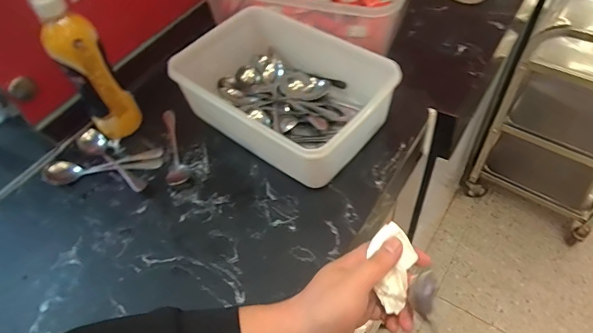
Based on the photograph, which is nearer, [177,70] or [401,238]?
[401,238]

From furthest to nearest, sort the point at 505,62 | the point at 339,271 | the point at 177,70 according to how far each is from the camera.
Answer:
the point at 505,62 → the point at 177,70 → the point at 339,271

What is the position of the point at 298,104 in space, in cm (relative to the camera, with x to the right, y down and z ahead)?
(0.3, -9.5, 62.7)

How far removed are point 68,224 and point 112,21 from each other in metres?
0.34

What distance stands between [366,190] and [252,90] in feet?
0.85

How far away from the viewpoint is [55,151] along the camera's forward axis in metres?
0.64

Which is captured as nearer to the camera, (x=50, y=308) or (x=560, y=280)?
(x=50, y=308)

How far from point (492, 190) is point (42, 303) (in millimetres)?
1886

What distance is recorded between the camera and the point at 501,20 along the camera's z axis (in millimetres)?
735

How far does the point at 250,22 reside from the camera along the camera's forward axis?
2.130 feet

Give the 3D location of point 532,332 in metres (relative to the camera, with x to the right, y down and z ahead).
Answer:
(0.881, 0.619, 1.522)

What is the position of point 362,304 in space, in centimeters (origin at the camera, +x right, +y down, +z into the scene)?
(6.2, 12.9, 37.9)

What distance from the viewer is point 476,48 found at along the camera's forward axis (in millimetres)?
700

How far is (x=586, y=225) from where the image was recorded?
159.4 centimetres

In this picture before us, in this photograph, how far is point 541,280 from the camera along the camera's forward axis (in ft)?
5.42

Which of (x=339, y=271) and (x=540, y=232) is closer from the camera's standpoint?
(x=339, y=271)

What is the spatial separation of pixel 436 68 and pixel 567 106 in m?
1.19

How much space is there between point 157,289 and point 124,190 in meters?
0.17

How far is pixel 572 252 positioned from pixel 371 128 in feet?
5.26

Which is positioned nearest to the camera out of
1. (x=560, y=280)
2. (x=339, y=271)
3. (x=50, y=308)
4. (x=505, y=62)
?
(x=339, y=271)

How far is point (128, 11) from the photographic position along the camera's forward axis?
697mm

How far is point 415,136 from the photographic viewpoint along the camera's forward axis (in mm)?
594

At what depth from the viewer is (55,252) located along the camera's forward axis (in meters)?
0.53
